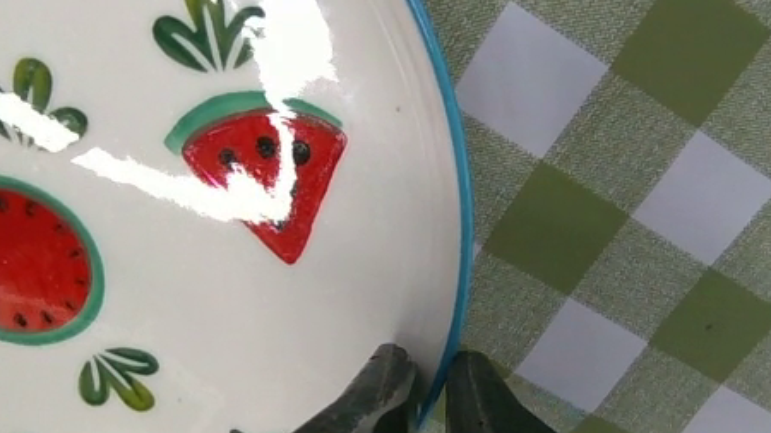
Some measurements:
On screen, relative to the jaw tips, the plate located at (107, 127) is higher.
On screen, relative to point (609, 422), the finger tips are higher.
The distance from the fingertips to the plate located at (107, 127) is 82mm.
